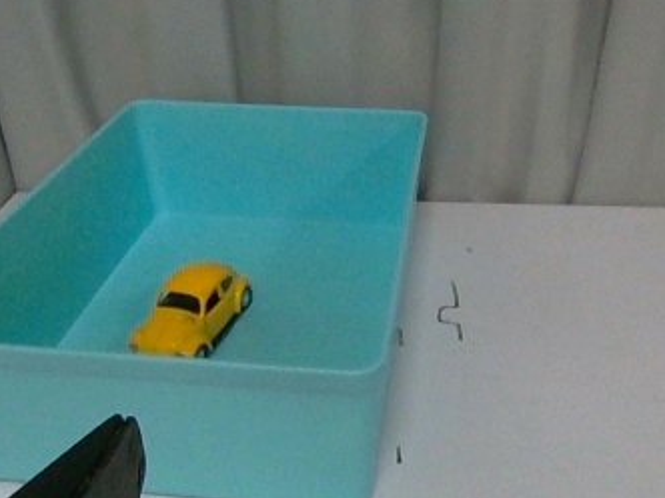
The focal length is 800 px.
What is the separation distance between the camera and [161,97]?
63.4 cm

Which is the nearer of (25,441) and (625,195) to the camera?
(25,441)

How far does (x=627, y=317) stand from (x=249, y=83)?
335mm

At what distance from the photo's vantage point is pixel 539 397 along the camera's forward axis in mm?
481

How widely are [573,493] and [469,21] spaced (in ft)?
1.11

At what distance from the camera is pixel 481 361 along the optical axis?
20.17 inches

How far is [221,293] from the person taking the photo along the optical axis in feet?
1.64

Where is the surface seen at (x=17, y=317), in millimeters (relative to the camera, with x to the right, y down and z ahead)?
(-183, 40, 475)

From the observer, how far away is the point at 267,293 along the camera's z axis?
57.8cm

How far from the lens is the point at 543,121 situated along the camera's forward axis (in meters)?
0.61

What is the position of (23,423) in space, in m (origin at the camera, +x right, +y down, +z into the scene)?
(-0.154, 0.087, 0.406)

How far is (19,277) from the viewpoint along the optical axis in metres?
0.48

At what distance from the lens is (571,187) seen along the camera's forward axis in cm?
64.3

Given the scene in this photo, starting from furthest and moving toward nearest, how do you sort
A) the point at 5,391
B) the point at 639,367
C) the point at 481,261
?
the point at 481,261, the point at 639,367, the point at 5,391

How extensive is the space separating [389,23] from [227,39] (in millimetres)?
121

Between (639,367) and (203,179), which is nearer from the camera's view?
(639,367)

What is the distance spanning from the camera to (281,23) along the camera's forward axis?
1.957ft

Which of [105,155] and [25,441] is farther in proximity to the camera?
[105,155]

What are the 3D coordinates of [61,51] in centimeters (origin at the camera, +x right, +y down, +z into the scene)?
(-20.6, -15.1, 62.1)

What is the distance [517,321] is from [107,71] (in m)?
0.37

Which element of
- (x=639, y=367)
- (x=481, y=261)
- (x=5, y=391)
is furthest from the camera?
(x=481, y=261)

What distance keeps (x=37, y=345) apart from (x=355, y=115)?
27.1cm

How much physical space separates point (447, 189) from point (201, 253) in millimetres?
204
